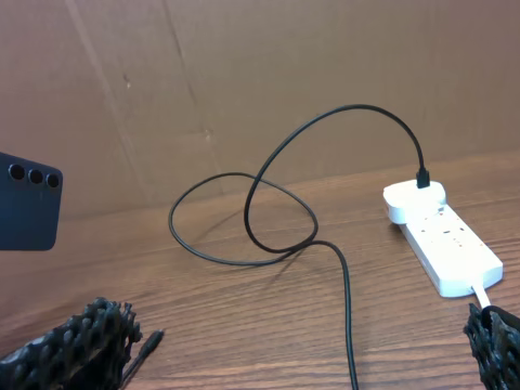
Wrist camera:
How far is the phone @ (12, 185) from the end effector fingertips?
1) 53 cm 2) 17 cm 3) 30 cm
3)
